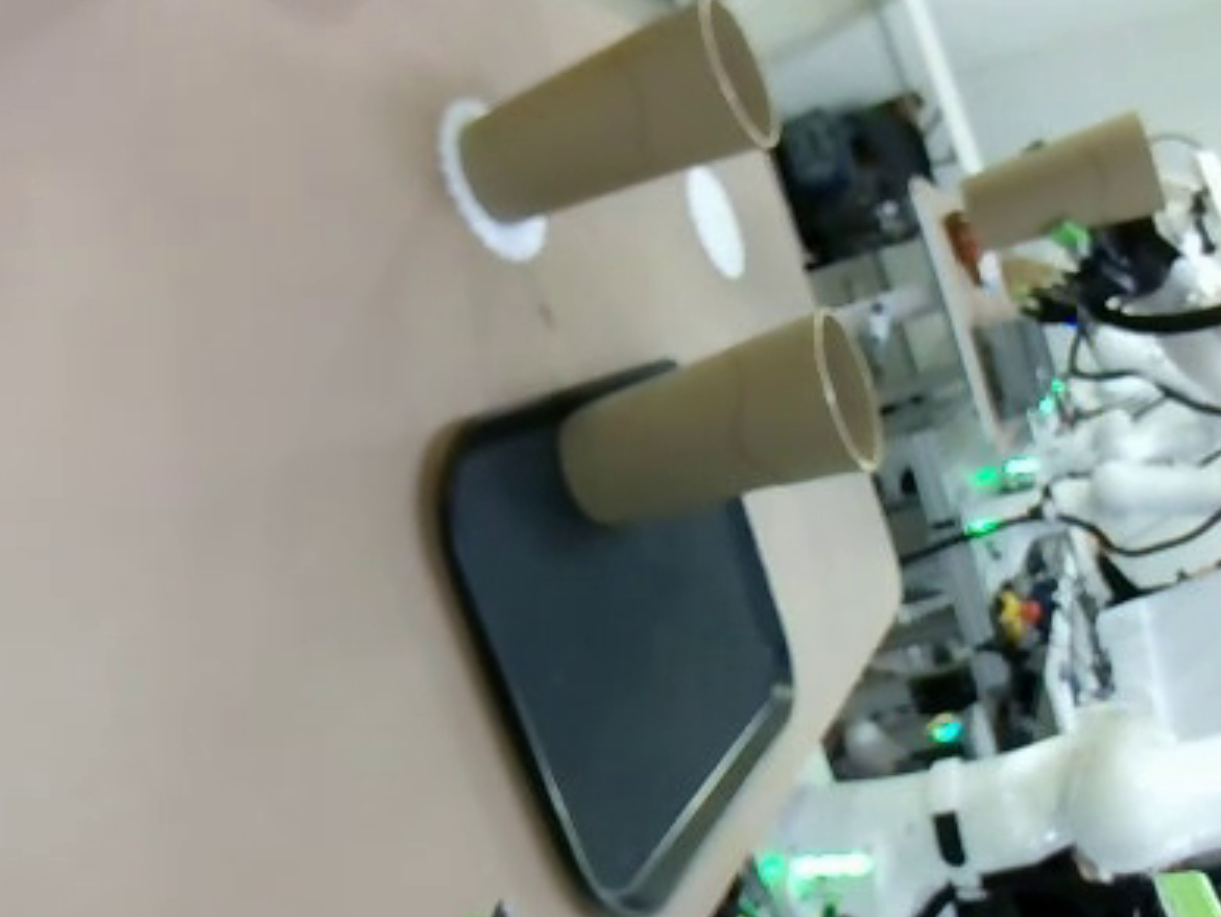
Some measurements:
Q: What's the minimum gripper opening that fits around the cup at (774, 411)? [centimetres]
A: 7.1 centimetres
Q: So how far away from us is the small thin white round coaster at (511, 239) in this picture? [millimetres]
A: 624 millimetres
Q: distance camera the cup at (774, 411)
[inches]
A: 21.9 inches
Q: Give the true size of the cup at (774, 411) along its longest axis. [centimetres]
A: 17.2 centimetres
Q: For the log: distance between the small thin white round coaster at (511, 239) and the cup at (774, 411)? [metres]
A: 0.193 metres
